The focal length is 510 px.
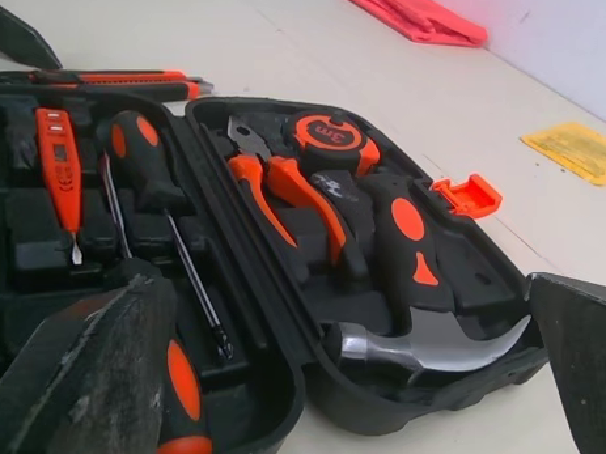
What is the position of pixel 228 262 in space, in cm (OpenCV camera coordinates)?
(-3.4, 1.6, 23.6)

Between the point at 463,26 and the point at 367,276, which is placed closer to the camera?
the point at 367,276

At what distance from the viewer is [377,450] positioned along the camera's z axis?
207mm

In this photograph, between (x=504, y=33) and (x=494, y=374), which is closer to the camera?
(x=494, y=374)

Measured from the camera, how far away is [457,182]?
0.426 meters

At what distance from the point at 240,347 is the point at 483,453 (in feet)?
0.382

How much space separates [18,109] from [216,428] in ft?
0.709

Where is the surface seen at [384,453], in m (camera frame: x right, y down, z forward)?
(0.033, 0.092, 0.207)

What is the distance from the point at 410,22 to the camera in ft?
2.522

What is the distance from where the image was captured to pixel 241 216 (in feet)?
0.846

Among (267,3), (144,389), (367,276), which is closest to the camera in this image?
(144,389)

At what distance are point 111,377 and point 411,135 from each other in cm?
44.2

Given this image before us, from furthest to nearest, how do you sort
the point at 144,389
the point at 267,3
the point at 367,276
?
the point at 267,3 > the point at 367,276 > the point at 144,389

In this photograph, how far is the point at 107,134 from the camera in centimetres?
30.6

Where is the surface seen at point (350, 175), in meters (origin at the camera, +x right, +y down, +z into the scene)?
(0.030, -0.033, 0.332)

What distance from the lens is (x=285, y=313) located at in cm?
21.4

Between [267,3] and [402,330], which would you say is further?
[267,3]

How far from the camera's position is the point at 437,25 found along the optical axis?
0.762 metres

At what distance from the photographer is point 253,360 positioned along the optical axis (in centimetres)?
20.3

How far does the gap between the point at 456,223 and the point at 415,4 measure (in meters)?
0.621

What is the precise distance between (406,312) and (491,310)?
5.8 centimetres

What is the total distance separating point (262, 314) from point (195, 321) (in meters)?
0.029

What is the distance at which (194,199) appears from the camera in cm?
26.4
